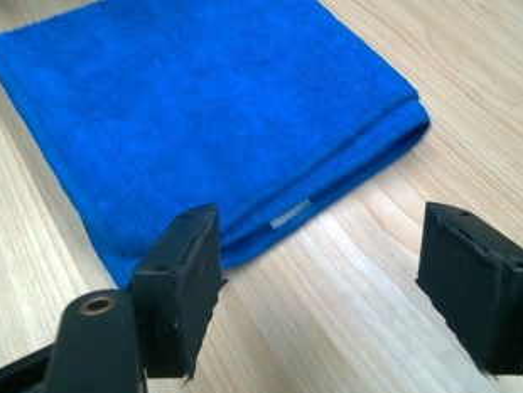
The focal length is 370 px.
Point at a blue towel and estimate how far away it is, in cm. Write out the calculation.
Pixel: (199, 102)
Edge pixels: (61, 182), (338, 23)
Size in the image = sqrt((338 - 61)^2 + (182 - 23)^2) = 319 px
True size: about 15.9 cm
Distance from the camera = focal length * true size / size in the image = 370 * 15.9 / 319 = 18.4 cm
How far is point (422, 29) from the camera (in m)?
0.24
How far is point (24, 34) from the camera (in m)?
0.18
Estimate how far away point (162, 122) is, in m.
0.17
